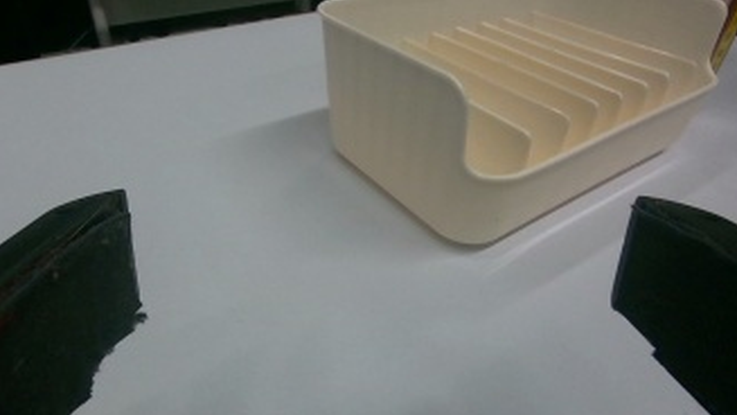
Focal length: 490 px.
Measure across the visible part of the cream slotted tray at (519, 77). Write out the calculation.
Real span ~ 24.3 cm
Edges: (331, 132), (712, 74)
Apparent span = sqrt((712 - 331)**2 + (132 - 74)**2) = 385 px
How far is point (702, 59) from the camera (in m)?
0.308
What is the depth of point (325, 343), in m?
0.205
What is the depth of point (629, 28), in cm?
33.9
